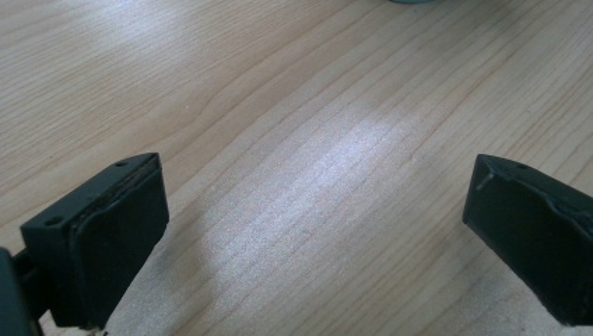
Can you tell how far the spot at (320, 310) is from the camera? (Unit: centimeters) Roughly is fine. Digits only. 9
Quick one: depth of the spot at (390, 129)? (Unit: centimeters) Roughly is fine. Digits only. 12
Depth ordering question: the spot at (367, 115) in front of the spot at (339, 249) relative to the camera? nope
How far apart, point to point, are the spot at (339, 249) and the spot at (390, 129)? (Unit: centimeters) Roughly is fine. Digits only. 5
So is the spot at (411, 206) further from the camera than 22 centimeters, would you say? nope
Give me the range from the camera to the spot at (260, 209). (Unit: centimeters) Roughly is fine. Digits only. 11
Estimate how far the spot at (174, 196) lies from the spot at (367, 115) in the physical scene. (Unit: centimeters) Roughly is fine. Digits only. 8
